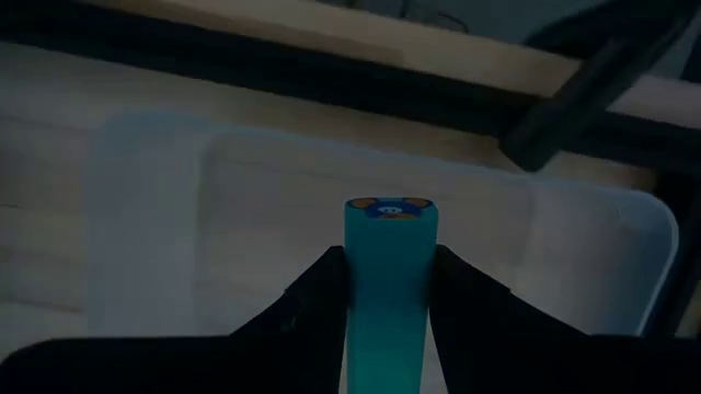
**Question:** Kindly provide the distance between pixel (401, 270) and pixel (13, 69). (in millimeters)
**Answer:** 199 mm.

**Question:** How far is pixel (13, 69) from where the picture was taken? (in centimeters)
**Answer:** 16.3 cm.

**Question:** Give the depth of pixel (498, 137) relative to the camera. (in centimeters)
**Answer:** 15.6 cm.

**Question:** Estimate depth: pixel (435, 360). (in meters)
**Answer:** 0.201 m.

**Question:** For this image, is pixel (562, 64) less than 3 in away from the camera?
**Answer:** No.

